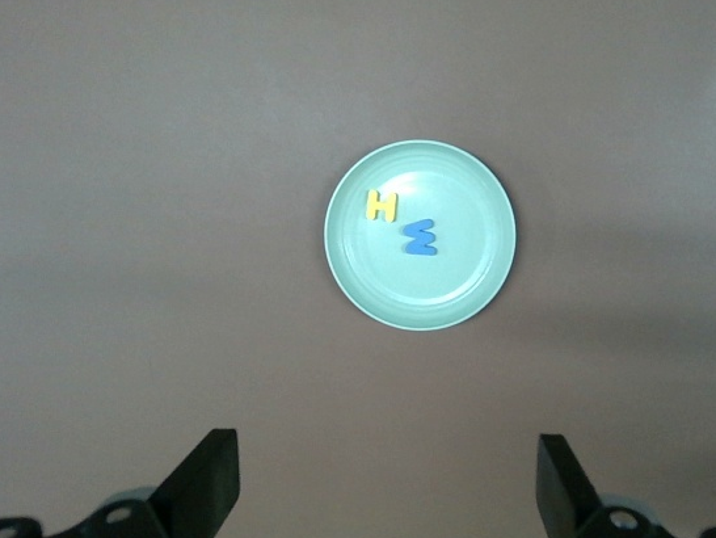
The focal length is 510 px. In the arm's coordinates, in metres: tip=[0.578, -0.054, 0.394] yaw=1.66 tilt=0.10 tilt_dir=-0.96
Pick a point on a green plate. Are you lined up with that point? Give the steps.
Green plate: at (457, 288)
Going straight down, the gripper lands at: (443, 273)
Gap right in the image: about 0.015 m
Gap up in the image: about -0.016 m
Image right, in the arm's axes = (cos(yaw), sin(yaw)) = (cos(1.66), sin(1.66)) = (-0.089, 0.996)
Image up, in the arm's axes = (-sin(yaw), cos(yaw)) = (-0.996, -0.089)
Move = gap right * image right + gap up * image up = 0.015 * (-0.089, 0.996) + (-0.016) * (-0.996, -0.089) = (0.015, 0.016) m
Target = tip + move = (0.578, -0.054) + (0.015, 0.016) = (0.593, -0.038) m
Distance to move = sqrt(0.015^2 + 0.016^2) = 0.022 m
Lined up (within 0.02 m)? 0.022 >= 0.02, so no
